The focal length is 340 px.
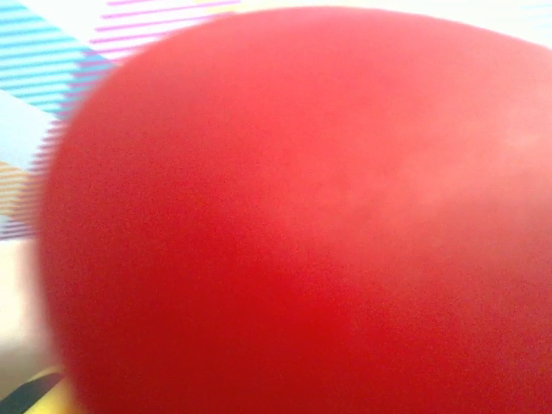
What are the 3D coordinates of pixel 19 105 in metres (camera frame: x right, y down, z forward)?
(-0.246, -0.100, 0.327)

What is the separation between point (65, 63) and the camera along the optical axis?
0.304 m

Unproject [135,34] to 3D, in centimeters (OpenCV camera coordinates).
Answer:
(-11.7, -15.1, 29.2)

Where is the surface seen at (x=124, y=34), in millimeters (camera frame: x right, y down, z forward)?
(-127, -151, 291)

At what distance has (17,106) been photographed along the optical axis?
328 mm

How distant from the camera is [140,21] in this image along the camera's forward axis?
0.938 feet

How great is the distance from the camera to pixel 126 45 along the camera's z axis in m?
0.297

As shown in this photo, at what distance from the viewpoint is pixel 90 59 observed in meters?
0.303

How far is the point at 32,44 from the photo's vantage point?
29.1 centimetres

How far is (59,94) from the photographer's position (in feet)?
1.059

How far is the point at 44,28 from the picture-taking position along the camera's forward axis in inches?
11.18

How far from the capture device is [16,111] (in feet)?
1.087
